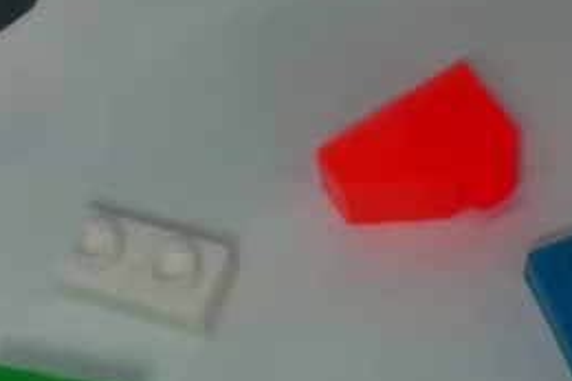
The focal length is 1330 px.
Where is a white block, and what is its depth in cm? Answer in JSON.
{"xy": [146, 263], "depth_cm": 24.5}
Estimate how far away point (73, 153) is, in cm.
26.6
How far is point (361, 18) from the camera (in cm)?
26.6
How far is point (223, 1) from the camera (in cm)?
27.2
